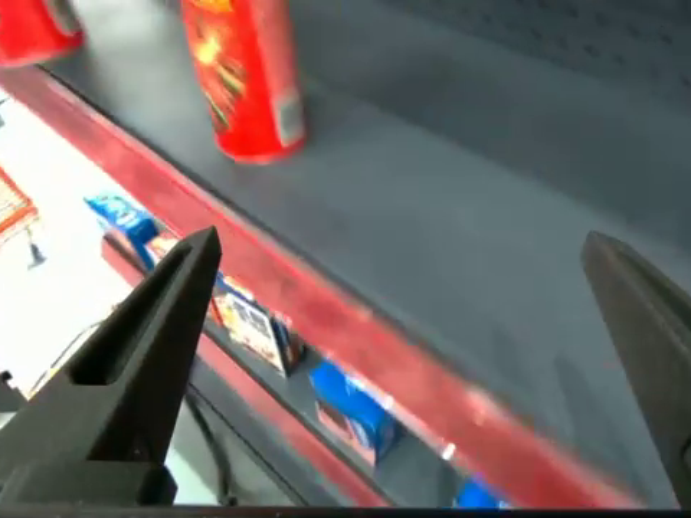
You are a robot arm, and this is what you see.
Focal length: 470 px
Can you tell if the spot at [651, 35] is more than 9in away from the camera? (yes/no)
Yes.

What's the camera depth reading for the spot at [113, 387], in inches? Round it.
Around 3in.

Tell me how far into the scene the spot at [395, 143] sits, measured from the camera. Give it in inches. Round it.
Around 14in.

